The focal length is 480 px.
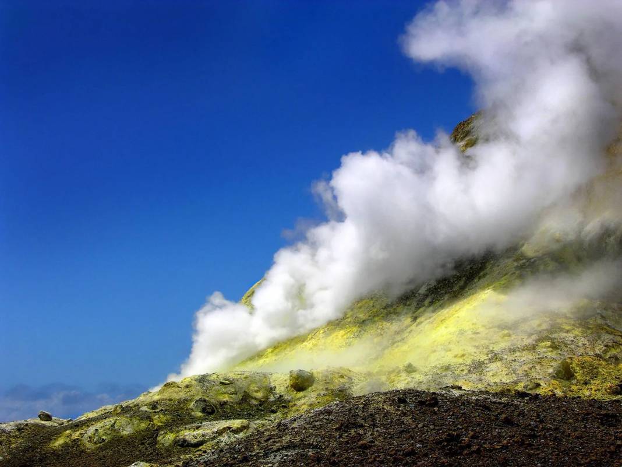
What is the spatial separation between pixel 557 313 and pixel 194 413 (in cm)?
2604

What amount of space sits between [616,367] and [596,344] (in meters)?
2.43

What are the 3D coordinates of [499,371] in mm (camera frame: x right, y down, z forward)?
(11688, 8536, 29797)

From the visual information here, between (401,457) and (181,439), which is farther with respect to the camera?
(181,439)

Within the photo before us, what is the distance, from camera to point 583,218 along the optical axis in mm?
42531

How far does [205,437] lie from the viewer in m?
24.4

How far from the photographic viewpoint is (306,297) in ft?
213

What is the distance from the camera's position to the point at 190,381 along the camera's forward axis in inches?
1364

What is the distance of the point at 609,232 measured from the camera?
3938 centimetres

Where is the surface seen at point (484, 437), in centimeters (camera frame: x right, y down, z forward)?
(596, 701, 1656)

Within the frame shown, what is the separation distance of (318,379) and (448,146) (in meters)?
49.5

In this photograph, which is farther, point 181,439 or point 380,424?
point 181,439

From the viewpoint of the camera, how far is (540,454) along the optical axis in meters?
15.2

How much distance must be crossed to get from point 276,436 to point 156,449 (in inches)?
362

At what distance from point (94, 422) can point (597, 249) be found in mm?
39425

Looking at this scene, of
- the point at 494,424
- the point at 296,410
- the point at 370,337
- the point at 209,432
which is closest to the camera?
the point at 494,424

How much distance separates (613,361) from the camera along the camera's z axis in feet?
95.3

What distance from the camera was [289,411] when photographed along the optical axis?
30.3 m

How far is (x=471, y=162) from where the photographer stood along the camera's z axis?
63.8 m

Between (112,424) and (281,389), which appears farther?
(281,389)

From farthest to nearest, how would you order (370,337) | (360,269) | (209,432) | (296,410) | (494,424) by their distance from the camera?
1. (360,269)
2. (370,337)
3. (296,410)
4. (209,432)
5. (494,424)

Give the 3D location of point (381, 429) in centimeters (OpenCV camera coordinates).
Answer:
(263, 733, 1805)

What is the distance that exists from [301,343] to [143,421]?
2834 centimetres
